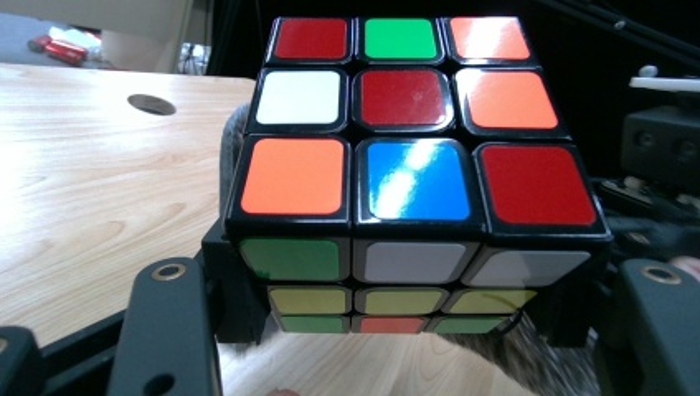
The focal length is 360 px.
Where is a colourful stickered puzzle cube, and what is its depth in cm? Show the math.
Location: (415, 210)
Opposite edges: (236, 174), (583, 174)
Size in the image = 583 - 236 = 347 px
Real size ~ 6.5 cm
Depth = focal length * real size / size in the image = 360 * 6.5 / 347 = 6.7 cm
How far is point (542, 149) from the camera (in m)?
0.070
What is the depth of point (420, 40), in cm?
8.4
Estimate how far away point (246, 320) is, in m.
0.078
